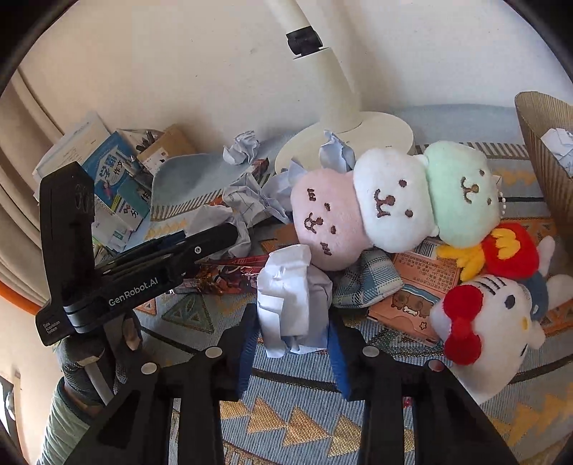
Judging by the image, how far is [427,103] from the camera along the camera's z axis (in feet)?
0.680

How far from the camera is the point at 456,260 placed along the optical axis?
0.084m

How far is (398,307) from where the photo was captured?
0.096m

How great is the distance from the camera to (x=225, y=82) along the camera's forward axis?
25.0cm

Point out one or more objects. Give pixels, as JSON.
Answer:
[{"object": "white cat plush", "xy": [491, 322]}]

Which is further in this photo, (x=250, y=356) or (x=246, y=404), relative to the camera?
(x=246, y=404)

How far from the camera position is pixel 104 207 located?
0.353 m

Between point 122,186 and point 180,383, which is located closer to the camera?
point 180,383

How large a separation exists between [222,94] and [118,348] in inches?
14.11

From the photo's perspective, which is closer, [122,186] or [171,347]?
[171,347]

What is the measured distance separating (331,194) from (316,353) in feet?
0.296

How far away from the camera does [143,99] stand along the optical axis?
0.275 m

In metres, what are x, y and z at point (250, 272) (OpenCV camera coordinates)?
(-0.028, 0.013, 0.155)

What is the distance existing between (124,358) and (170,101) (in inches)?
15.70

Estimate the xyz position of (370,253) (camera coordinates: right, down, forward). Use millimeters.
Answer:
(44, 0, 113)

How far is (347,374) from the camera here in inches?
2.64

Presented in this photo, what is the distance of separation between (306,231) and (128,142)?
532mm

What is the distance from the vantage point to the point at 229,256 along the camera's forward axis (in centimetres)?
17.6
